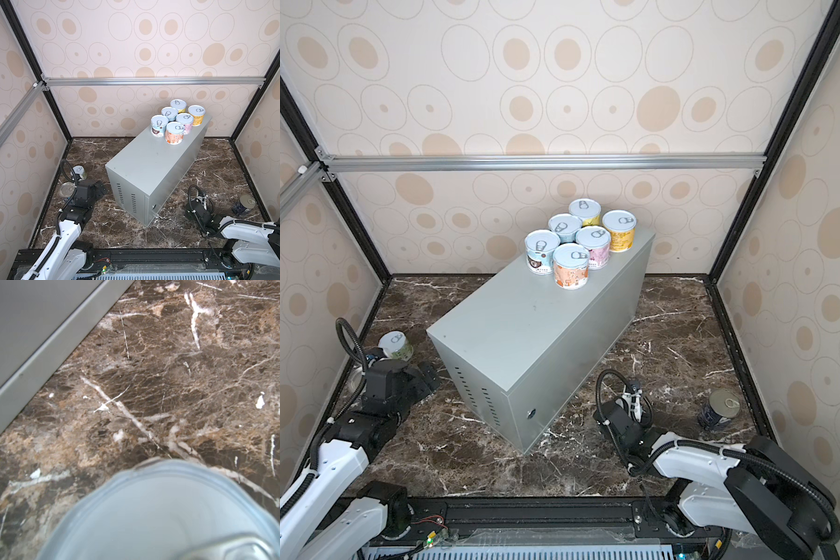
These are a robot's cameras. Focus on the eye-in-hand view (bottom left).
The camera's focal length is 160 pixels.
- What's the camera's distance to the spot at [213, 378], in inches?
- 4.8 in
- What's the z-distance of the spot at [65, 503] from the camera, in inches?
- 4.6 in
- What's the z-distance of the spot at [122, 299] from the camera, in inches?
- 6.8 in
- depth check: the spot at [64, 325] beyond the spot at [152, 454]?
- yes
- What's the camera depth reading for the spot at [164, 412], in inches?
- 4.8 in
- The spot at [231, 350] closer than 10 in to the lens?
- yes
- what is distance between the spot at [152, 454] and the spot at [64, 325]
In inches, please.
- 4.9 in
